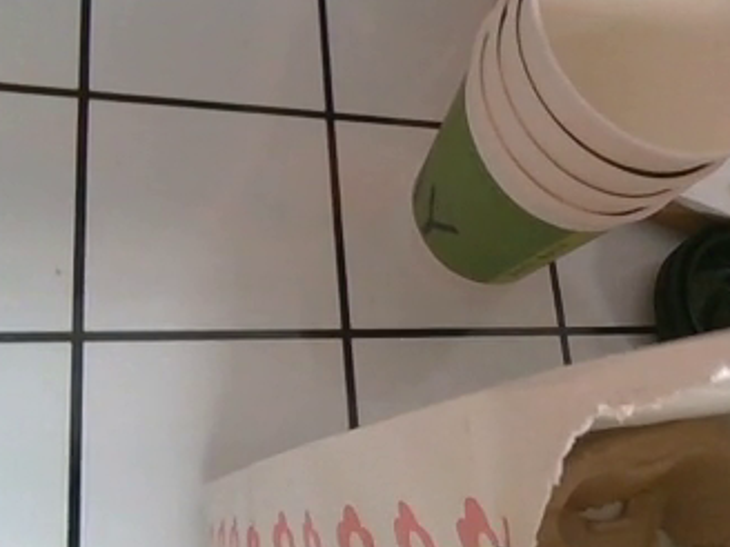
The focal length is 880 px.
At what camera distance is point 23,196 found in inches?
13.69

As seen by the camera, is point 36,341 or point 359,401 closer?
point 36,341

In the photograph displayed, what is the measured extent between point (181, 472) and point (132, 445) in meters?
0.019

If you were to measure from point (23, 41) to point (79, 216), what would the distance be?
7.7cm

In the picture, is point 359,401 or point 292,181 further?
point 292,181

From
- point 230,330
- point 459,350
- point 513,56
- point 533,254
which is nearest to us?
point 513,56

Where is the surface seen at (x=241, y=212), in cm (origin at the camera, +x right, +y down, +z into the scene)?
(-4.9, -2.5, 36.9)

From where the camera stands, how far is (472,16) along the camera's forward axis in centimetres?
43.7

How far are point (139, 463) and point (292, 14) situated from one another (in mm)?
208

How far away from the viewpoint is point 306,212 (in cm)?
37.7

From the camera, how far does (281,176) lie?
379 mm

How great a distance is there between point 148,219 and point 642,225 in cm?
22.9

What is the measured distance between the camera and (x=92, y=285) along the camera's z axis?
1.126 ft

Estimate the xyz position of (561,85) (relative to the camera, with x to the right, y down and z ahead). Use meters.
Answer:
(0.055, -0.053, 0.241)

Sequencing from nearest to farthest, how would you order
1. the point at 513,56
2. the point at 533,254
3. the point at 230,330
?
the point at 513,56 → the point at 533,254 → the point at 230,330

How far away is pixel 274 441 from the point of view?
34.1cm

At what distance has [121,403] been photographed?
331 mm

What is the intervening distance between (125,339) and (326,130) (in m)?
0.124

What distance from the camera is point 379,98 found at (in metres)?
0.406

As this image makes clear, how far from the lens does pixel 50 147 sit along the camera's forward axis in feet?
1.172

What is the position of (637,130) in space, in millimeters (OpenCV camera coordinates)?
(102, -54, 321)
